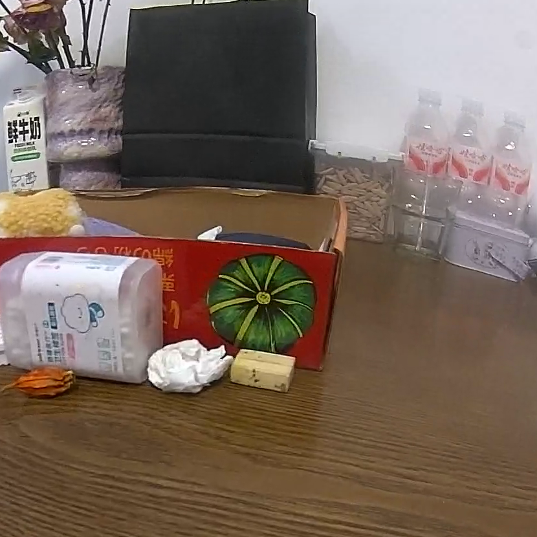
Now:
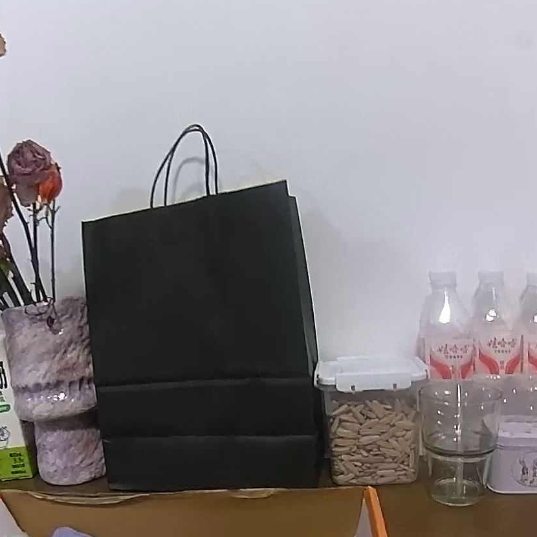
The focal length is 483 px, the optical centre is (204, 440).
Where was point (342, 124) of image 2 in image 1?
out of view
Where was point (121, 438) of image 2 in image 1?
[138, 177]
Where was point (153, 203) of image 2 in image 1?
[194, 1]
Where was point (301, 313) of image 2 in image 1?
[304, 92]
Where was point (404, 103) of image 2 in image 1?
out of view
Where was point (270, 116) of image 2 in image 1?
out of view
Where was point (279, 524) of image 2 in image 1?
[265, 218]
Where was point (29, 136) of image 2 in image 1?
out of view
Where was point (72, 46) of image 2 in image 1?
out of view
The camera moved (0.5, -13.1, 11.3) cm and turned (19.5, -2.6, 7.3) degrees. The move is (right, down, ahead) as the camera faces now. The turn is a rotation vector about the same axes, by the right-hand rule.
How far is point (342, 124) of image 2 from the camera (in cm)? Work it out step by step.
Match in image 1: out of view, so can't triangulate
Estimated depth ≈ 48.1 cm
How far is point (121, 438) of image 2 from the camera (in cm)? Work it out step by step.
Match in image 1: (138, 177)
Lens distortion: too large to triangulate
Estimated depth ≈ 57.7 cm
